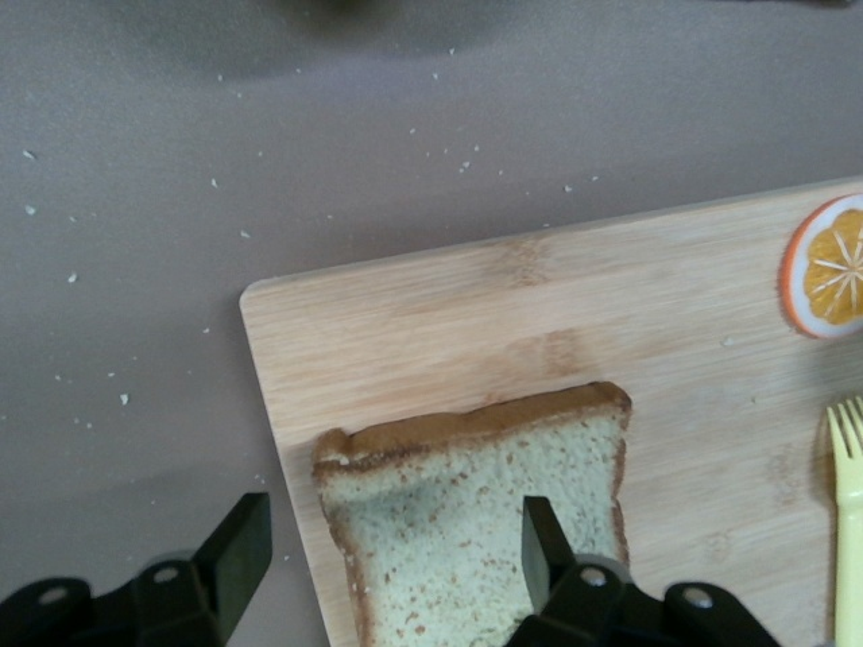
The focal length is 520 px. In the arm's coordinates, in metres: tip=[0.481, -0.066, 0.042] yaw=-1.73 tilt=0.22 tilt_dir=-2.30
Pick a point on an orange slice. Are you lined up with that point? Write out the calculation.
Orange slice: at (825, 266)
Spot straight below the gripper: (393, 486)
Error right in the image ≈ 0.176 m
Error up in the image ≈ 0.070 m
Image right, in the arm's axes = (cos(yaw), sin(yaw)) = (cos(-1.73), sin(-1.73)) = (-0.159, -0.987)
Image up, in the arm's axes = (-sin(yaw), cos(yaw)) = (0.987, -0.159)
Move = error right × image right + error up × image up = 0.176 × (-0.159, -0.987) + 0.070 × (0.987, -0.159) = (0.041, -0.185) m
New position = tip + move = (0.481, -0.066) + (0.041, -0.185) = (0.522, -0.251) m
Distance to move = √(0.041² + (-0.185)²) = 0.189 m
Lined up (within 0.02 m)? 0.189 ≥ 0.02, so no
